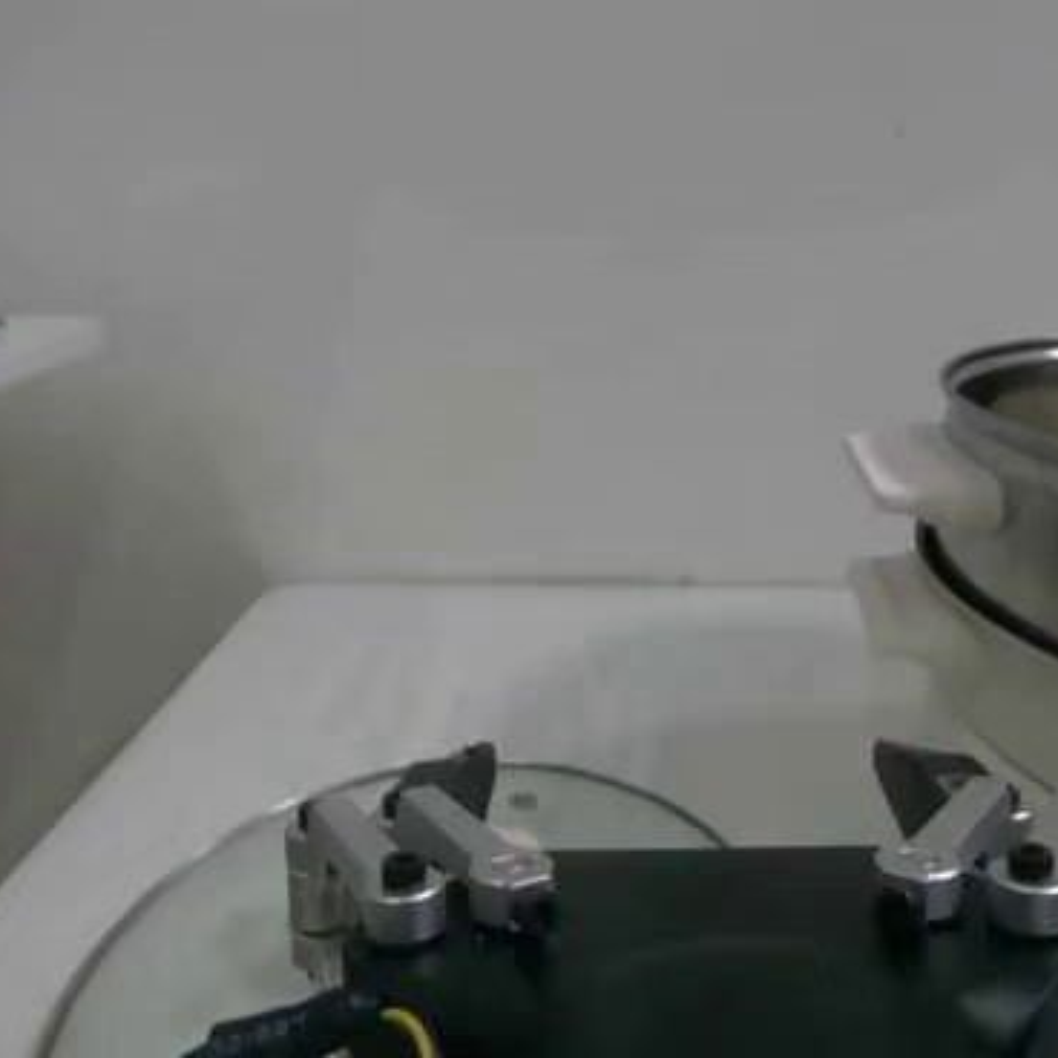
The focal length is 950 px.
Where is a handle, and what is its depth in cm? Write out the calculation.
Location: (927, 484)
Edge pixels: (863, 477), (993, 477)
Size in pixels = 993 − 863 = 130 px
Actual size ≈ 4.7 cm
Distance from the camera = focal length × actual size ÷ size in pixels = 950 × 4.7 ÷ 130 = 34.3 cm
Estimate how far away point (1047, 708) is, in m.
0.335
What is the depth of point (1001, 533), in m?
0.343
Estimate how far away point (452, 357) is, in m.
0.667
